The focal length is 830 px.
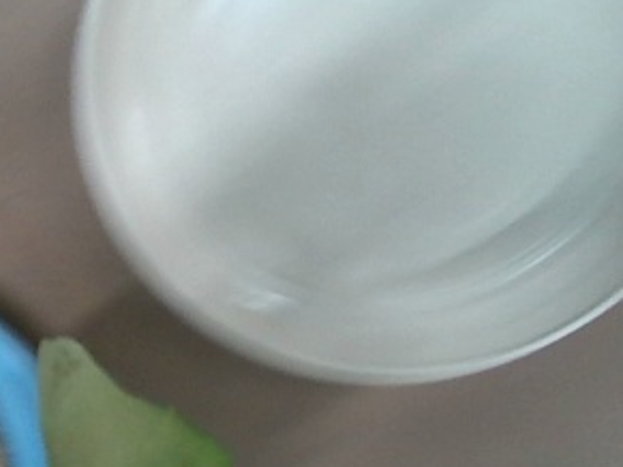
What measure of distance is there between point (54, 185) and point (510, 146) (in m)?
0.159

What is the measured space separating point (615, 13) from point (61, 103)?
18.0 cm

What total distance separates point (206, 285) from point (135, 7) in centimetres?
9.9

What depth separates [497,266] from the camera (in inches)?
11.84

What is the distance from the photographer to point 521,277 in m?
0.300

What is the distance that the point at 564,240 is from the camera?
0.296 m

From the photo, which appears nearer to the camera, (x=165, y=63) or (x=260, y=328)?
(x=165, y=63)

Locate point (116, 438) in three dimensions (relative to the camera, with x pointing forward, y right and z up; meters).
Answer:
(0.131, -0.031, -0.033)

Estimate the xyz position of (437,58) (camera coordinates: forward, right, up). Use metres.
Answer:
(0.272, 0.039, 0.056)

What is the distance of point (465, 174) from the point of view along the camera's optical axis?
0.289 meters

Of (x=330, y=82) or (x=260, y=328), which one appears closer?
(x=330, y=82)

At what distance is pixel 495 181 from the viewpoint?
0.951 ft

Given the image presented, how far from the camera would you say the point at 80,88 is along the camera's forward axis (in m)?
0.261

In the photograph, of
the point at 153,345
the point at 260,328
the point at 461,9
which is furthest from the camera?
the point at 153,345

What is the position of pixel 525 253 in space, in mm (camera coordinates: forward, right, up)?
(299, 72, -7)

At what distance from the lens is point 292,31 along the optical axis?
26.7 centimetres

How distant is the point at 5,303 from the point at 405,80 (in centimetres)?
17.3

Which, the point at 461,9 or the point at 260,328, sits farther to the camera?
the point at 260,328

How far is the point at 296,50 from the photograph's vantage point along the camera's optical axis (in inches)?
10.63

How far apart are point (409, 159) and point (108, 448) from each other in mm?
180

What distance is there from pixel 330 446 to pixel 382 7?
0.177 metres

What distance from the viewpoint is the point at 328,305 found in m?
0.305

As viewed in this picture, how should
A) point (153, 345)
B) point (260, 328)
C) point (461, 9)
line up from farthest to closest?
1. point (153, 345)
2. point (260, 328)
3. point (461, 9)
